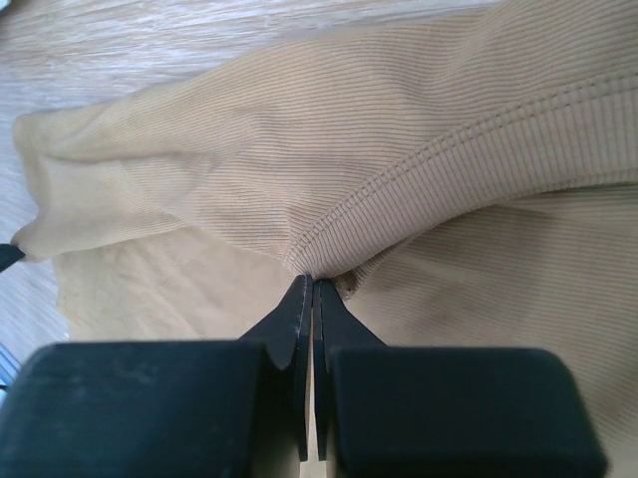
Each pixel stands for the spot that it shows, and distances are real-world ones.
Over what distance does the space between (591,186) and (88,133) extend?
0.936 feet

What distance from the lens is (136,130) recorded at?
23.3cm

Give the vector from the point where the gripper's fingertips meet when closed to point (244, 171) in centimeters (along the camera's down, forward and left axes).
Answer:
(-5.0, 3.5, 3.3)

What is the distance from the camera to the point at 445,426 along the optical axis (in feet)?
0.100

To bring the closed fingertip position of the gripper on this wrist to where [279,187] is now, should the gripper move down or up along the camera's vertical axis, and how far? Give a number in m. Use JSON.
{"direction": "up", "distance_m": 0.041}

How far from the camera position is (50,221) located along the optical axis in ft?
1.063

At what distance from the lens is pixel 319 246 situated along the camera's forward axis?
0.139 m

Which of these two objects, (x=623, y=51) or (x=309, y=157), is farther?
(x=309, y=157)

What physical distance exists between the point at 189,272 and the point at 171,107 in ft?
0.327

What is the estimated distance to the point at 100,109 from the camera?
260 millimetres

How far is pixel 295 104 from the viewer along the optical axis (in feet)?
0.531

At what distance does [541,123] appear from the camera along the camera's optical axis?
0.105 m

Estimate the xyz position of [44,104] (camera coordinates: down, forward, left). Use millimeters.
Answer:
(-113, 323, 231)

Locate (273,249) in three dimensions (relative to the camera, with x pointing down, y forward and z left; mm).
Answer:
(5, 186, 22)

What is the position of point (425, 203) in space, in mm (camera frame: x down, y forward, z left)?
(-11, 124, -33)

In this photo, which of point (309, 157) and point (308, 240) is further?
point (309, 157)

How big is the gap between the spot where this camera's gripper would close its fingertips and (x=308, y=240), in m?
0.019

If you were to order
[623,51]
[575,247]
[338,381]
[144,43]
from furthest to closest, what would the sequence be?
[144,43] → [575,247] → [623,51] → [338,381]

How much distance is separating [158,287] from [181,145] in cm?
10.9

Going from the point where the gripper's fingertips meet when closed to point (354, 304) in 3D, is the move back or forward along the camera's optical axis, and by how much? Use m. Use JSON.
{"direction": "forward", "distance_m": 0.022}

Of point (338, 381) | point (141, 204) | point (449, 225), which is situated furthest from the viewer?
point (141, 204)

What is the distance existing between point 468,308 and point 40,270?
444 mm

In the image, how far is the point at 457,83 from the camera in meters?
0.124

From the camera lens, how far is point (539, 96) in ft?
0.348

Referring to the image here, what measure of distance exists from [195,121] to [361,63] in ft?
0.329

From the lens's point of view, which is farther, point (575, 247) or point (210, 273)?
point (210, 273)

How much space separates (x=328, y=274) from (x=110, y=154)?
199mm
